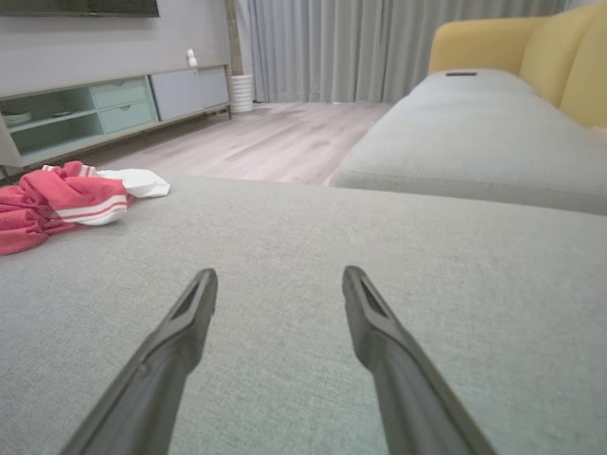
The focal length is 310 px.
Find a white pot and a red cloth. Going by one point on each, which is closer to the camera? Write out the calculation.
White pot: pixel (239, 81), depth ≈ 324.6 cm
Red cloth: pixel (20, 217), depth ≈ 35.2 cm
Compare the depths: 35.2 < 324.6
Answer: red cloth
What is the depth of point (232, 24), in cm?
311.4
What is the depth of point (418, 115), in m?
0.851
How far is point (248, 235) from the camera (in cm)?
33.0
